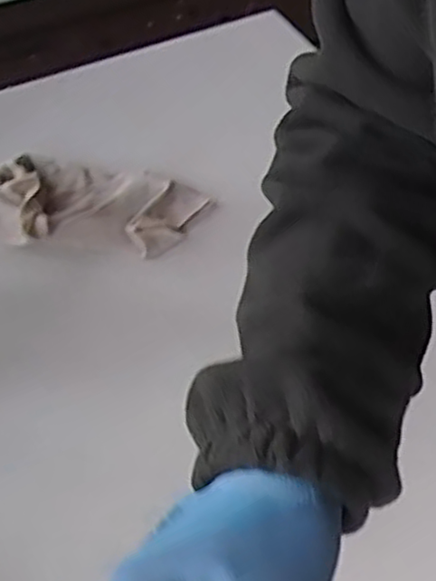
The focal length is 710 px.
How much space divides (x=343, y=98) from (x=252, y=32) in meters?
0.66

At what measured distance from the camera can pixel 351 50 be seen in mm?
336

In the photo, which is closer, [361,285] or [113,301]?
[361,285]

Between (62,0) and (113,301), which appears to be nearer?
(113,301)

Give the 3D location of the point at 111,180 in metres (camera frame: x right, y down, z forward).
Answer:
(-0.102, -0.105, 0.709)

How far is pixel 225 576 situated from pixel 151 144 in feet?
2.78

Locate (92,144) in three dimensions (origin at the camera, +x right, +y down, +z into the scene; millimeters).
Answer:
(-163, -190, 967)

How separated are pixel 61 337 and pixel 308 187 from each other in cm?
34.7

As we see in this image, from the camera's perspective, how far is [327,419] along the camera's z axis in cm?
26.1

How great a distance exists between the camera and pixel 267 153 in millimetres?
1108

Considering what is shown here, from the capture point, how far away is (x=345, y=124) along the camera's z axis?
1.128ft

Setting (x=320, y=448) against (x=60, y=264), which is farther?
(x=60, y=264)

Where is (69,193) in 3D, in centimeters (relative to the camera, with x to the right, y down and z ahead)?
(-14.1, -9.1, 70.2)

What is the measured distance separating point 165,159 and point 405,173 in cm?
75.2

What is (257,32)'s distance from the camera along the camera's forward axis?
0.96 m

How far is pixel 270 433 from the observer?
26.5cm

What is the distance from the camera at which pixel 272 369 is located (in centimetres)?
27.5

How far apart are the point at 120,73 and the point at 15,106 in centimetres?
12.9

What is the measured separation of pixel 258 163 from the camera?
1.11 metres

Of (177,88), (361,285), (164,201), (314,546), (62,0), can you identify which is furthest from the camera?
(62,0)

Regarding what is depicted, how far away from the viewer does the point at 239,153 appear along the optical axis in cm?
109.5

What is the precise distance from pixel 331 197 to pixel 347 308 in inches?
2.26

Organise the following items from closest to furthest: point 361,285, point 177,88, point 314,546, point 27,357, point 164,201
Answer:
point 314,546, point 361,285, point 27,357, point 164,201, point 177,88
